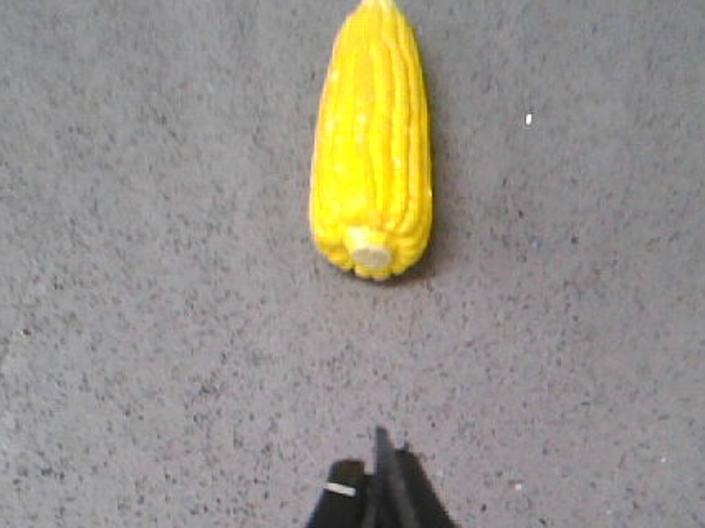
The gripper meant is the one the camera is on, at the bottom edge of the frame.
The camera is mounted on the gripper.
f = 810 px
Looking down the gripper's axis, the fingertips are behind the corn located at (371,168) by 223 millimetres.
